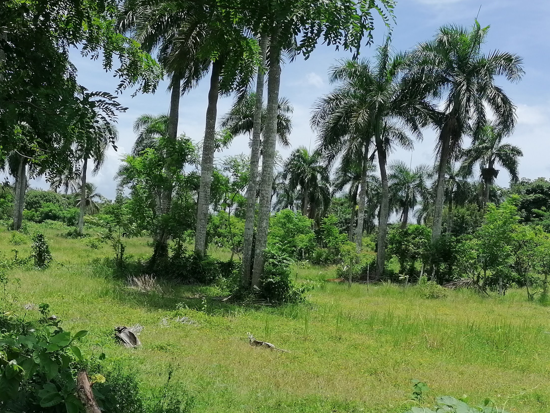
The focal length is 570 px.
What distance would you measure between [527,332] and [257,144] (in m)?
9.39

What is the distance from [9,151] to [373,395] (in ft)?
17.1

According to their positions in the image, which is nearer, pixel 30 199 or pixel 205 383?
pixel 205 383

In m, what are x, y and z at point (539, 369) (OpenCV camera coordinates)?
(4.64, 2.84, 9.69)

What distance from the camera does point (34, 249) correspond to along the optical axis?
19569 mm

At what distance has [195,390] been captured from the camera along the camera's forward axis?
6915 mm

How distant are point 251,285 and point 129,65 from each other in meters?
9.39

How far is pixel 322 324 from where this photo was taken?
13.0 m

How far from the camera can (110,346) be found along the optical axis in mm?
8744

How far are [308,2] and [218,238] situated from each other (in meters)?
22.3

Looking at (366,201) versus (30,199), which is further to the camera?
(30,199)

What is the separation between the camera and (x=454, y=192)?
2066 inches

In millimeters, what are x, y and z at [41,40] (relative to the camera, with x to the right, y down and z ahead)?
(-2234, -1567, 5677)

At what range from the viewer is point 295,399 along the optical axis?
22.7ft

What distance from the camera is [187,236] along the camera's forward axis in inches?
817

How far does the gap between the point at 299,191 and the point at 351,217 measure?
256 inches

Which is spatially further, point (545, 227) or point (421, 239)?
point (545, 227)

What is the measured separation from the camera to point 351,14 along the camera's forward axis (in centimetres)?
511

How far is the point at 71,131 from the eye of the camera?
4.59 metres

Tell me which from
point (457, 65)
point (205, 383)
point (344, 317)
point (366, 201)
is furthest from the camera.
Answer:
point (366, 201)

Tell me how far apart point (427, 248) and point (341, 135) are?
6.68 meters

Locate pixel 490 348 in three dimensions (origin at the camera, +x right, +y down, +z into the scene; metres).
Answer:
(4.30, 2.84, 11.07)

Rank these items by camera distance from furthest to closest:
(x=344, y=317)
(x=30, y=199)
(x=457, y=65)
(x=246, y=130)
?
(x=30, y=199), (x=246, y=130), (x=457, y=65), (x=344, y=317)
